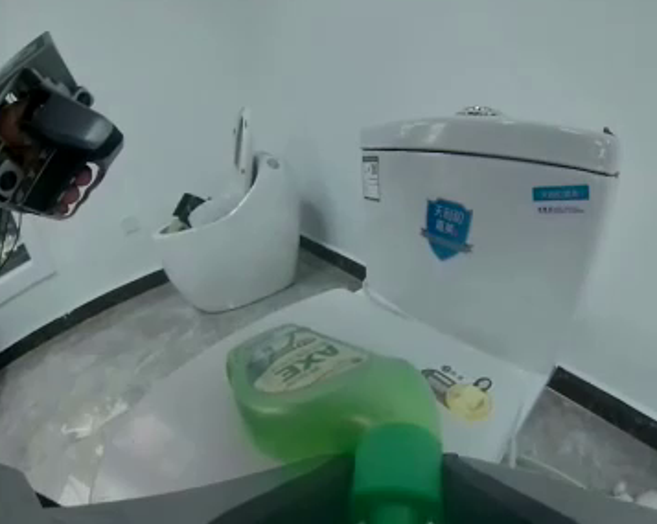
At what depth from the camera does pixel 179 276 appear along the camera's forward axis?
132.5 centimetres

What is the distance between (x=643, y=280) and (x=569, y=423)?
1.472ft

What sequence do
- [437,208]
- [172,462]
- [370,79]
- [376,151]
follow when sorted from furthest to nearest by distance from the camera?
[370,79]
[376,151]
[437,208]
[172,462]

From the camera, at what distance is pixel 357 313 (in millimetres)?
402

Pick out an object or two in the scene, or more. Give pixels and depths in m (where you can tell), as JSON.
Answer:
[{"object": "cap", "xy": [396, 473]}, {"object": "tank", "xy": [483, 217], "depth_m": 0.286}]

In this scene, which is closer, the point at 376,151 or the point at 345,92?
the point at 376,151

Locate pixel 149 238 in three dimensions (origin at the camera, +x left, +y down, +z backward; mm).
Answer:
(1213, -188, -1843)

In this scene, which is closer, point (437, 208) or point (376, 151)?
point (437, 208)

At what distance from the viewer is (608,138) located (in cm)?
16.9

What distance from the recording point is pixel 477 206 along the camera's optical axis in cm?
28.9

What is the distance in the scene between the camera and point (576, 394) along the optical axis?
0.543 metres

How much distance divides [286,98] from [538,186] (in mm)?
1536

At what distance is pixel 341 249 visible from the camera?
1512 millimetres

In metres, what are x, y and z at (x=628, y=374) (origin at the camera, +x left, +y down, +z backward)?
(-0.765, 0.268, -0.414)

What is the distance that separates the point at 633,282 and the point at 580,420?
428 millimetres

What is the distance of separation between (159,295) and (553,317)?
203.1cm

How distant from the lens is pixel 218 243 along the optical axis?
4.122ft

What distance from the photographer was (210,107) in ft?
5.691
